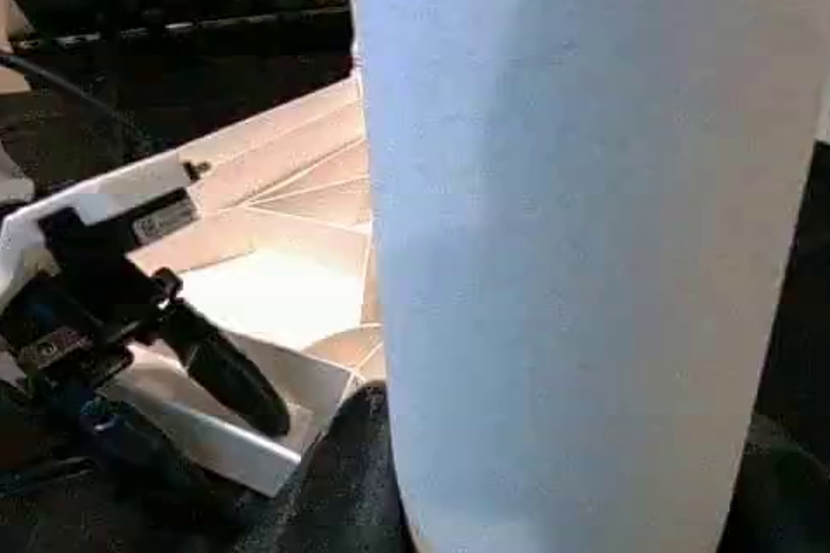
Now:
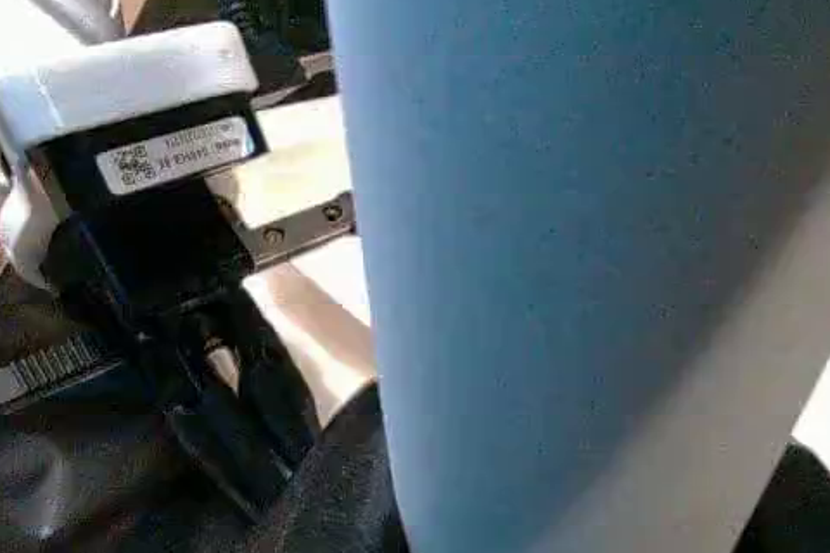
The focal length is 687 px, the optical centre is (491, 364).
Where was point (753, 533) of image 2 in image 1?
on the gripper
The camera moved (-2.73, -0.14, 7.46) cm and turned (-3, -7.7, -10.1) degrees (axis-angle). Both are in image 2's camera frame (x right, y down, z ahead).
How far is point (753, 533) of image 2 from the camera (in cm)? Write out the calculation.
Match in image 1: it moves with the camera, so can't triangulate
Depth ≈ 7.3 cm
